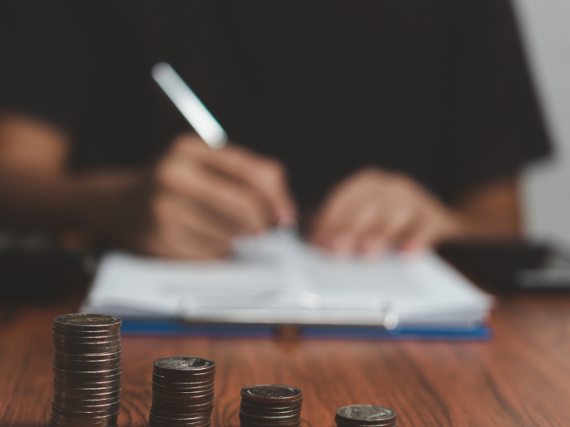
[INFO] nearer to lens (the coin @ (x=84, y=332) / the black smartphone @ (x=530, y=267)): the coin
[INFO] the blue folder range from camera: 47.6 cm
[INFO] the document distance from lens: 51.0 cm
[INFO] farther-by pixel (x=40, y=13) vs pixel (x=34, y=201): 12.9 cm
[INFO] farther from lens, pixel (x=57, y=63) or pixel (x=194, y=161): pixel (x=57, y=63)
